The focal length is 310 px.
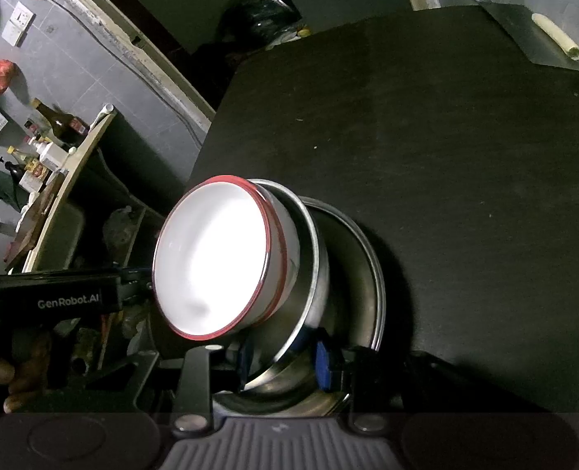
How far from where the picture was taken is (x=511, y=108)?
196mm

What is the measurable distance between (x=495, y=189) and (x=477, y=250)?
4.9 centimetres

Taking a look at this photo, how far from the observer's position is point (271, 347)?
119mm

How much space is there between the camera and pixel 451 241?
0.175 m

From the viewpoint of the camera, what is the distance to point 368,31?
349 mm

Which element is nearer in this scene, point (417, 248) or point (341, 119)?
point (417, 248)

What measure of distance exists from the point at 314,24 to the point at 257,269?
109.9 centimetres

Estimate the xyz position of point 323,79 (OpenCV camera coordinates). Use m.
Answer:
(0.040, -0.186, 0.330)

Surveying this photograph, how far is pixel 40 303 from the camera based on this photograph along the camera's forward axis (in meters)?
0.110

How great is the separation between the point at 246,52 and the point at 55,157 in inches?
43.00

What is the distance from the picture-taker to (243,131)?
0.346 meters

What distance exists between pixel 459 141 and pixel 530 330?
14.9 centimetres

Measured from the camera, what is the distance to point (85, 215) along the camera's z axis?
2.928 feet

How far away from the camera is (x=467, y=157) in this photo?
19.7 cm

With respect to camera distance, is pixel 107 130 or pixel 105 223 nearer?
pixel 107 130

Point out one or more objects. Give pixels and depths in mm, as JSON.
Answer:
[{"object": "steel bowl", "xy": [310, 263], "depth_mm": 130}, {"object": "wider steel plate", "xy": [368, 271], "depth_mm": 147}]

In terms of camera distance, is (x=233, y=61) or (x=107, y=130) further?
(x=233, y=61)

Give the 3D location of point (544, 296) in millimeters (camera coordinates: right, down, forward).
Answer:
(149, 31, 129)
